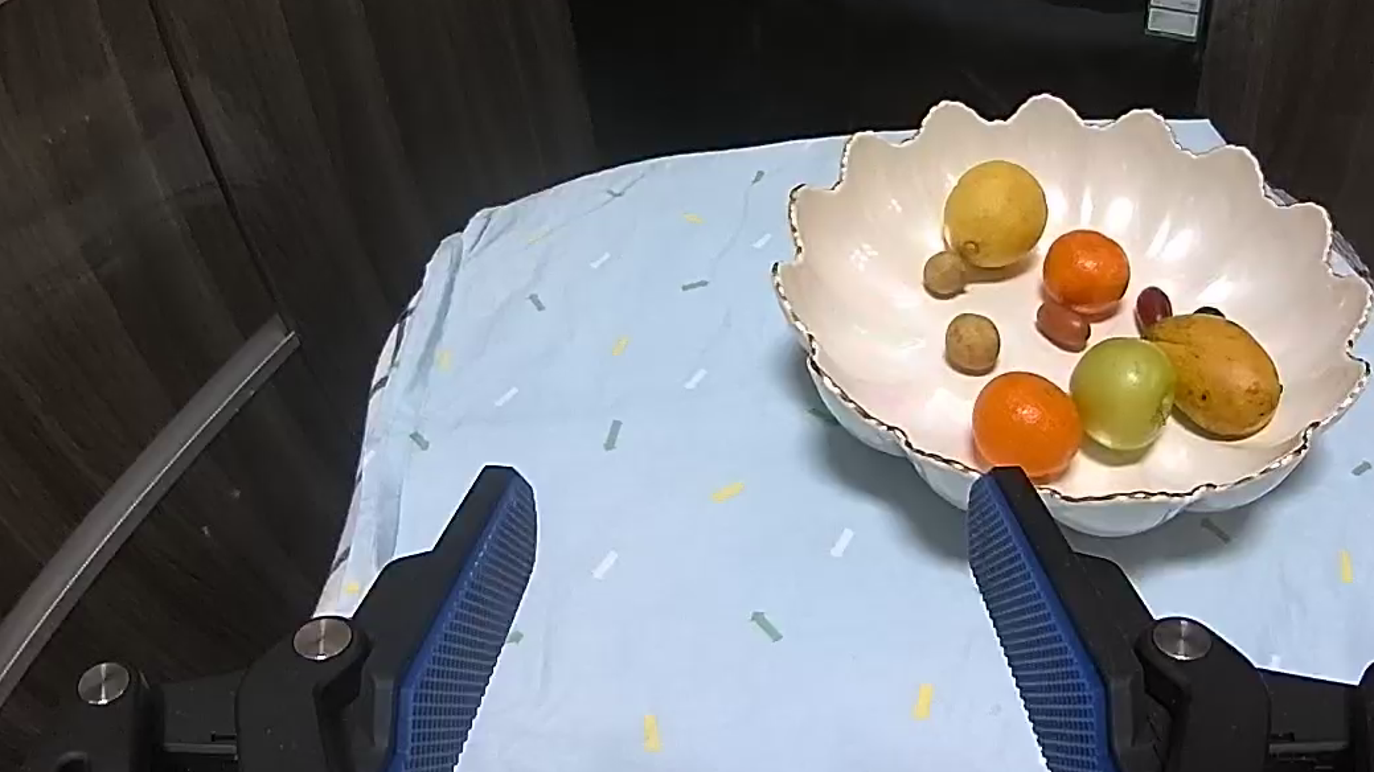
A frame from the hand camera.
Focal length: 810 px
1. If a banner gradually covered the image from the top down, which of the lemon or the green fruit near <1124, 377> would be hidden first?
the lemon
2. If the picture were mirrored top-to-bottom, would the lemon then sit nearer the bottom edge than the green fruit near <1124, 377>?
yes
